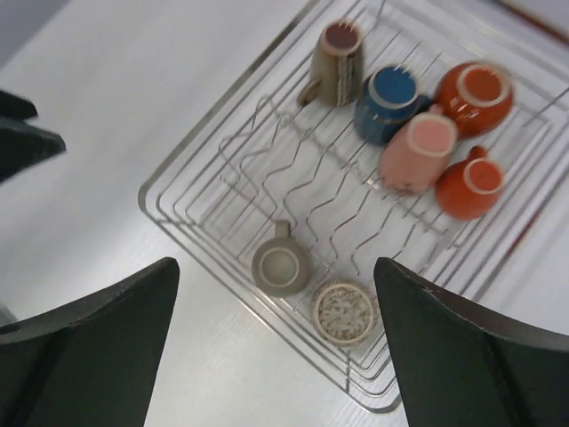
### what sideways move puts the gripper in line with the dark blue cup @ (x=392, y=98)?
Just about 11.3 cm to the right.

### Would the gripper have to move left or right to meet the beige cup @ (x=415, y=157)?
For the beige cup @ (x=415, y=157), it's right.

### How far must the end effector move forward until its tips are level with the dark blue cup @ (x=392, y=98)?
Close to 23.5 cm.

### Going 28 cm along the direction the fingers point: short of the beige cup @ (x=415, y=157) still?
no

